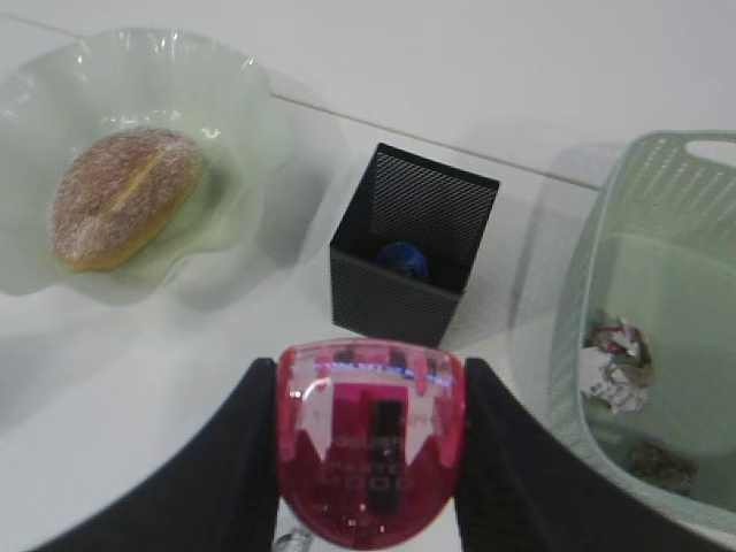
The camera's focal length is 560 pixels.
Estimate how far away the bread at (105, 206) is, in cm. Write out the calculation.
True size ≈ 11.2 cm
Endpoints: (57, 255), (180, 133)
Apparent size = √((180 - 57)² + (255 - 133)²) = 173 px
Depth = focal length · true size / apparent size = 560 · 11.2 / 173 = 36.3 cm
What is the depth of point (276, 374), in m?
0.106
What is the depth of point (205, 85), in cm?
42.9
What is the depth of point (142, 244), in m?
0.376
